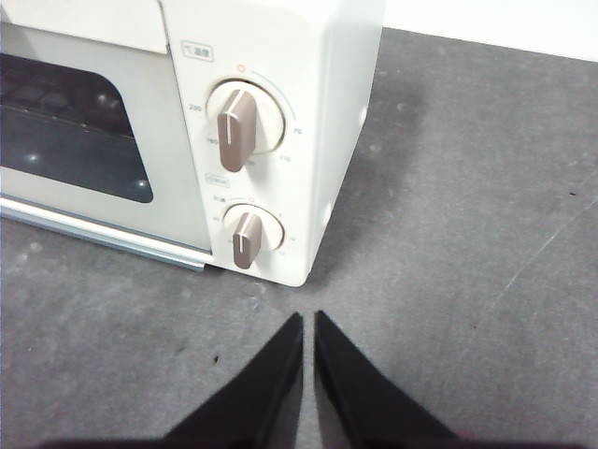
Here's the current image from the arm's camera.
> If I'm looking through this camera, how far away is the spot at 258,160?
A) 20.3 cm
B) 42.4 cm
A
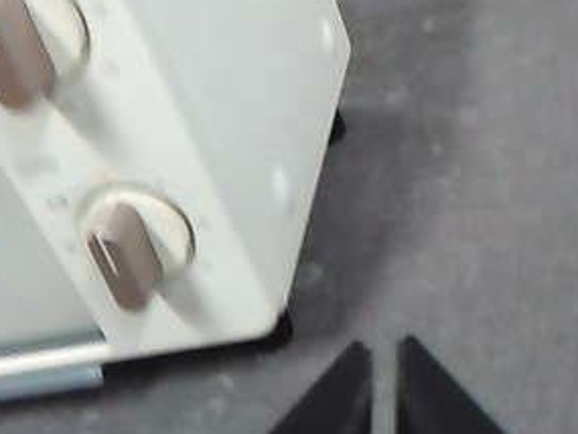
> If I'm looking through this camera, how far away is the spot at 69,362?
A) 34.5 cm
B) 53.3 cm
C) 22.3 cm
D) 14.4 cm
A
